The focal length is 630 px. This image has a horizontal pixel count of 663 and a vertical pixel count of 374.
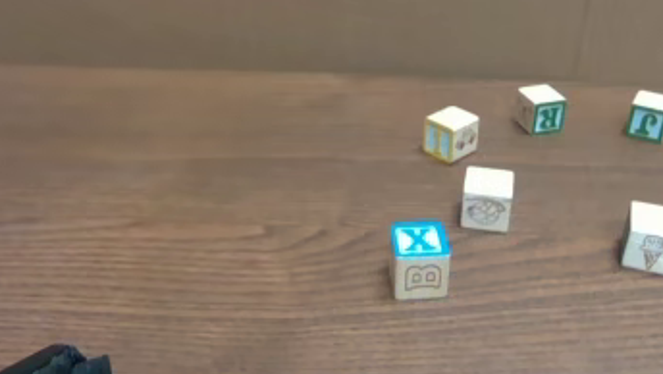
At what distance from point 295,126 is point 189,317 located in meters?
0.223

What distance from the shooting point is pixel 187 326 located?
0.339m

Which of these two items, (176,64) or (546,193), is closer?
(546,193)

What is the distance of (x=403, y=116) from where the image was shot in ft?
1.759

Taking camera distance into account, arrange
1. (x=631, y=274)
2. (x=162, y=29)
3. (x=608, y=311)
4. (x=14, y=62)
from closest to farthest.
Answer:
(x=608, y=311) < (x=631, y=274) < (x=162, y=29) < (x=14, y=62)

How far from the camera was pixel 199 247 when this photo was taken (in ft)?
1.291

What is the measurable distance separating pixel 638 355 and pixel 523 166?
0.184 meters

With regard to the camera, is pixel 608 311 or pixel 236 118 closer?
pixel 608 311

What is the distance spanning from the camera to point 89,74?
2.064 ft

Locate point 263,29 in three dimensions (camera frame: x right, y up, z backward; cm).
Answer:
(-6.6, 15.6, -62.5)

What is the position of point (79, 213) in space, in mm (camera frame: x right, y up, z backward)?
(-163, -17, -431)

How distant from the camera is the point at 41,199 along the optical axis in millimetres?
446

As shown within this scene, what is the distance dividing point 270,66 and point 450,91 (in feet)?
0.619

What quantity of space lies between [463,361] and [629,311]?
103 mm

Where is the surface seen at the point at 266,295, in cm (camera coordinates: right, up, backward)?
(-3.5, -6.0, -35.6)

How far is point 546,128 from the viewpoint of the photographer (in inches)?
19.58

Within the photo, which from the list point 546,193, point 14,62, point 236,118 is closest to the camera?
point 546,193

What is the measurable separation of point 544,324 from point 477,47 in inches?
13.48

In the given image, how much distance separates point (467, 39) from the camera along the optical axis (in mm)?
594

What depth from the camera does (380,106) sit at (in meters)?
0.552

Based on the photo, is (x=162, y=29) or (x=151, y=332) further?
(x=162, y=29)

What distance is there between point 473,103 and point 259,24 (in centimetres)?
22.6

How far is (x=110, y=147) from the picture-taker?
1.652 ft
